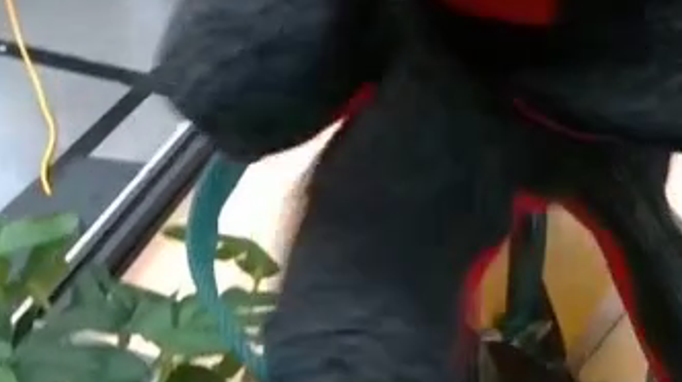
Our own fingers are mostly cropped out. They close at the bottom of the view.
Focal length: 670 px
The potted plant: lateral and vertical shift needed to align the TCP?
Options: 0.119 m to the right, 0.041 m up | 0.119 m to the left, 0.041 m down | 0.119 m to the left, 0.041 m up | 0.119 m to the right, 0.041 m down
0.119 m to the left, 0.041 m down
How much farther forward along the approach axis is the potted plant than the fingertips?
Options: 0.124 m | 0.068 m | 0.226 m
0.068 m
